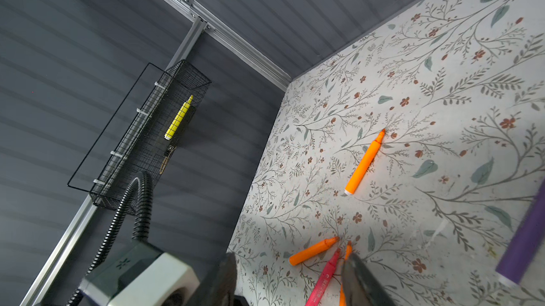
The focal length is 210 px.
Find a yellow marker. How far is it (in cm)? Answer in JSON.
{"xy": [181, 113], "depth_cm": 53.9}
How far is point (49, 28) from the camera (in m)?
0.537
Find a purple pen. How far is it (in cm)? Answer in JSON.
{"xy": [525, 243], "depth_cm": 18.4}
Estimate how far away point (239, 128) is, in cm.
78.2
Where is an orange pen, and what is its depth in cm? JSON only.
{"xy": [323, 245], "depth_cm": 35.8}
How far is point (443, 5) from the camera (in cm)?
38.8
